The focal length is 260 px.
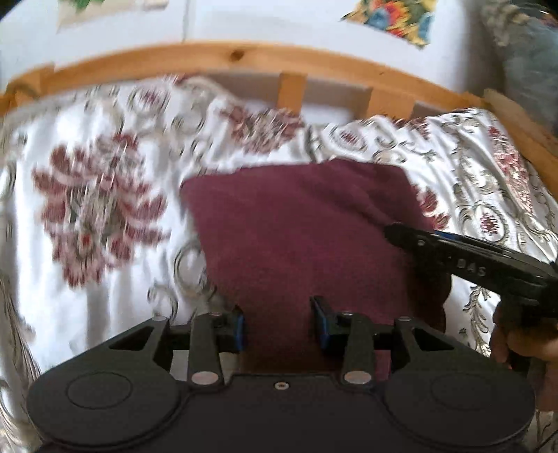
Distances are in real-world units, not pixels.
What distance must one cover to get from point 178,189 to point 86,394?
0.893 ft

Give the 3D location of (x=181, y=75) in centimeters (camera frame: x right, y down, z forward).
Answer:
(-16.6, -27.1, 34.2)

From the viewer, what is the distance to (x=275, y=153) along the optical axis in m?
0.362

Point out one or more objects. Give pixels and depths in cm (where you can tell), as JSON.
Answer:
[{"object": "maroon garment", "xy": [300, 236]}, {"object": "patterned bedspread", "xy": [105, 216], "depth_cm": 21.2}]

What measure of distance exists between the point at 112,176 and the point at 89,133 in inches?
2.73

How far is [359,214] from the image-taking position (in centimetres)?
21.4

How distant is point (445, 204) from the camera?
1.068 feet

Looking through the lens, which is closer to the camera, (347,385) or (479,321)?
(347,385)

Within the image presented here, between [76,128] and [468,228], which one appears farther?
[468,228]

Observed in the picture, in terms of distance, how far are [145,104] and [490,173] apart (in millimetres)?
559

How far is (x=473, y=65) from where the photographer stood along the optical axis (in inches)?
17.50

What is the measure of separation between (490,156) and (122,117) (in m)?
0.580

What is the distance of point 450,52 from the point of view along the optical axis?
425mm

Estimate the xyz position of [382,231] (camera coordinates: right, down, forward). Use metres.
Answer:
(0.083, -0.007, 0.203)

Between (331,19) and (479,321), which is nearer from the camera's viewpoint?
(479,321)

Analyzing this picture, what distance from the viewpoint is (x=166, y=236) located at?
0.815ft

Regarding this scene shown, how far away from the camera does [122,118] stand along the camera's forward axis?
25.9cm

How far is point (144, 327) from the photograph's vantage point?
0.278 ft
